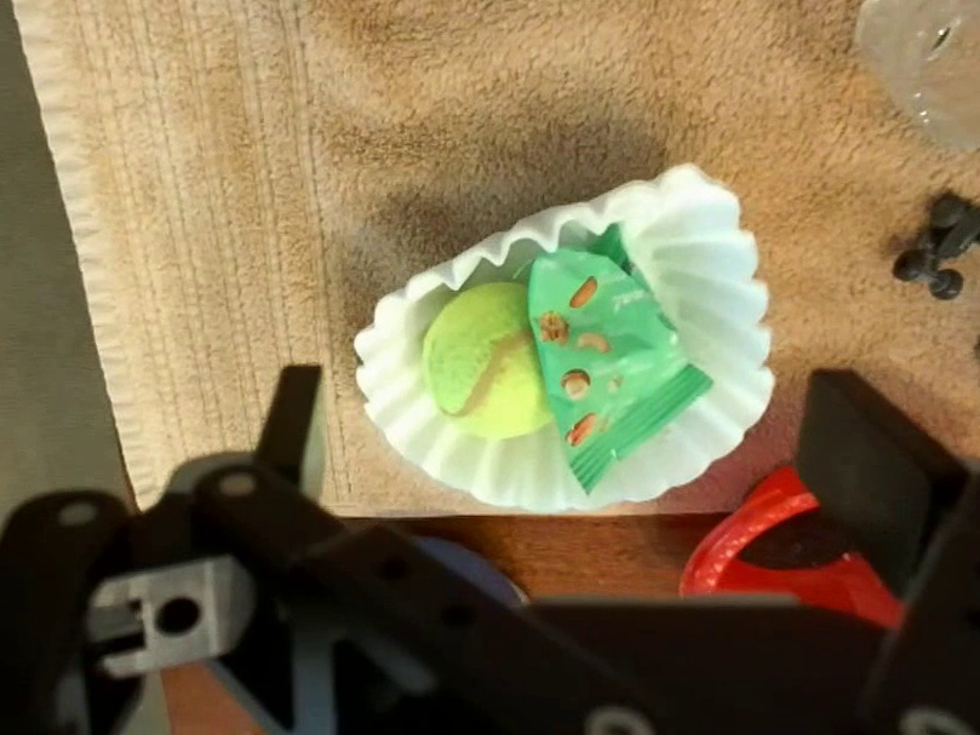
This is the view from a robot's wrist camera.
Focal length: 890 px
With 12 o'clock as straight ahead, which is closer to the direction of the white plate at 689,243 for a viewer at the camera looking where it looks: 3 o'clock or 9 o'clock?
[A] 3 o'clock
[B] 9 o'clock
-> A
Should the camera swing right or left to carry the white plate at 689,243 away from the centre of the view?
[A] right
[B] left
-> B
